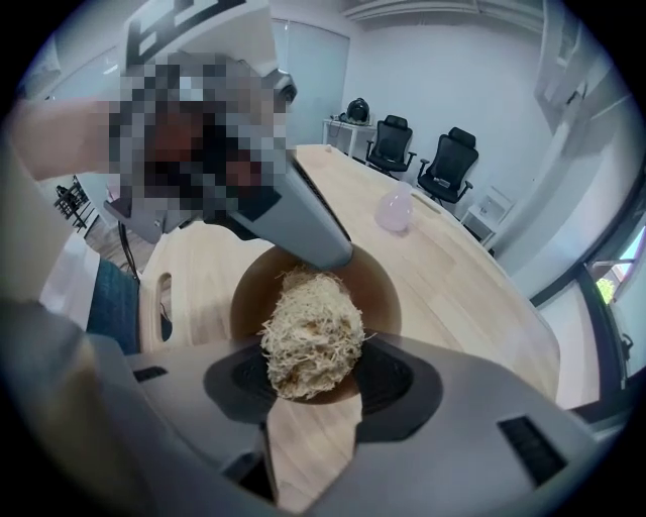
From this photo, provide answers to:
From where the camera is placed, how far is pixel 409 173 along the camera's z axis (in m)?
1.959

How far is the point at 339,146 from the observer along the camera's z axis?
2524 millimetres

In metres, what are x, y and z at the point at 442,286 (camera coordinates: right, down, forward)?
(0.210, 0.053, 0.225)

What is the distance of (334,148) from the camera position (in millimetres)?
718

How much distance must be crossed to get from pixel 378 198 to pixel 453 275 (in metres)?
0.269

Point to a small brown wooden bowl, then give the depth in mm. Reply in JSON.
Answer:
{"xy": [379, 288], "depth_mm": 104}

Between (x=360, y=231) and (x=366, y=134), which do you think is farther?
(x=366, y=134)

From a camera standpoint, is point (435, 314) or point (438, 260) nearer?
point (435, 314)

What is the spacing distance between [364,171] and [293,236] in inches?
22.95

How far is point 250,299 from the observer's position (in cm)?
11.6

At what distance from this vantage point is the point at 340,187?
412 mm

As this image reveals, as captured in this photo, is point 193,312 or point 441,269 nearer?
point 193,312

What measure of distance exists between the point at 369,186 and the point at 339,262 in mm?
433

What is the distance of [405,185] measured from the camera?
0.862ft

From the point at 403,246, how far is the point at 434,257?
0.072m

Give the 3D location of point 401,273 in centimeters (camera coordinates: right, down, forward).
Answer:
(13.0, 2.9, 23.6)

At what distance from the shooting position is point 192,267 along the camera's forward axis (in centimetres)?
20.7

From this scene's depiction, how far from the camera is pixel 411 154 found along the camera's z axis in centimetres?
157.1
